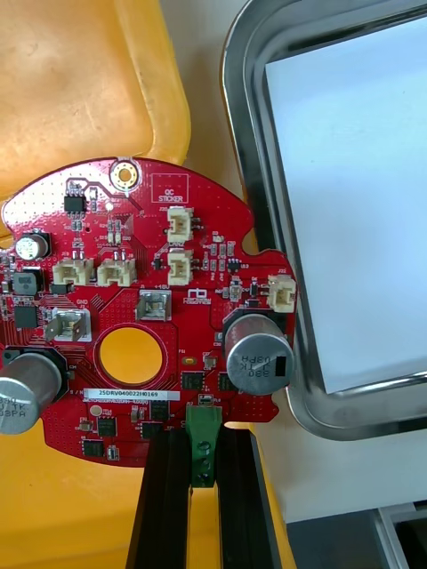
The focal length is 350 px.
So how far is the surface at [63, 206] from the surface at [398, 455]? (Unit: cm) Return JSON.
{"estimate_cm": 30.0}
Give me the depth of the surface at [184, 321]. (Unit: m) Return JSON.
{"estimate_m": 0.101}
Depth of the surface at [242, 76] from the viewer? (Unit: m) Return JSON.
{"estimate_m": 0.162}
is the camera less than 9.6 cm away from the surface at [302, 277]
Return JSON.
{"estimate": false}
